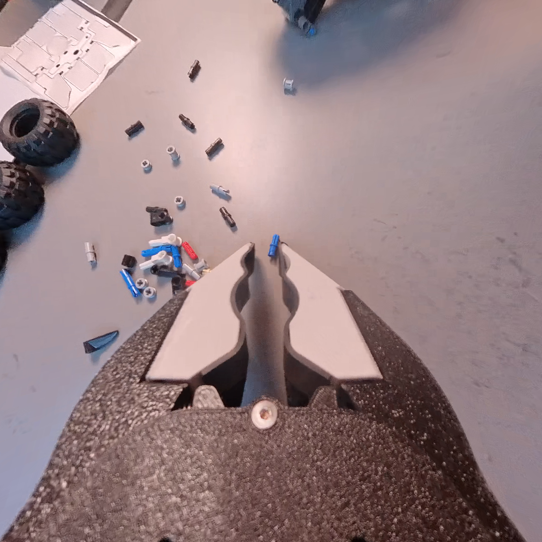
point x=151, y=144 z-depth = 19.4 cm
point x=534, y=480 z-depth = 11.0 cm
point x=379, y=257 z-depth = 14.6 cm
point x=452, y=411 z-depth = 5.7 cm
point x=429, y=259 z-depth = 14.1 cm
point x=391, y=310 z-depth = 13.7 cm
